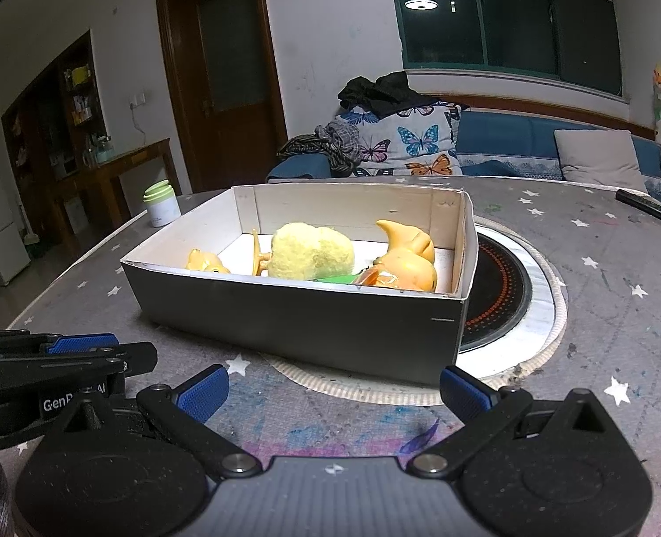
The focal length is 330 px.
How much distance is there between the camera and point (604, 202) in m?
0.429

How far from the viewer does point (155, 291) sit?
0.813 feet

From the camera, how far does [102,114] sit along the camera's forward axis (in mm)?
2110

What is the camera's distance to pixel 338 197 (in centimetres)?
35.6

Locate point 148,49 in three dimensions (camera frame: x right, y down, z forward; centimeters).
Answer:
(-138.5, -170.3, 178.3)

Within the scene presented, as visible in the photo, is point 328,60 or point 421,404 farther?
point 328,60

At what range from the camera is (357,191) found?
13.56 inches

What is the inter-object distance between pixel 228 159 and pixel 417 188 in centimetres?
236.6

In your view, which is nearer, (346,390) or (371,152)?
(346,390)

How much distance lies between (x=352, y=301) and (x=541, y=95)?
105.33 inches

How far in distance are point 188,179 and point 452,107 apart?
1.941 m

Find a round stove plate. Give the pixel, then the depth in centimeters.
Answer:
(501, 292), 26.9 centimeters

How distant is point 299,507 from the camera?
4.3 centimetres

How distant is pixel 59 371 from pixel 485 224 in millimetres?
433

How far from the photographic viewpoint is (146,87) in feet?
6.432

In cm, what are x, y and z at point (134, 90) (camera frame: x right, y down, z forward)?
(-156.0, -145.6, 198.0)

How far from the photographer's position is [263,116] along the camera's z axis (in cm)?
214.3

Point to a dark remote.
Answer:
(650,207)

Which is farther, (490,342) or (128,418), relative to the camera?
(490,342)
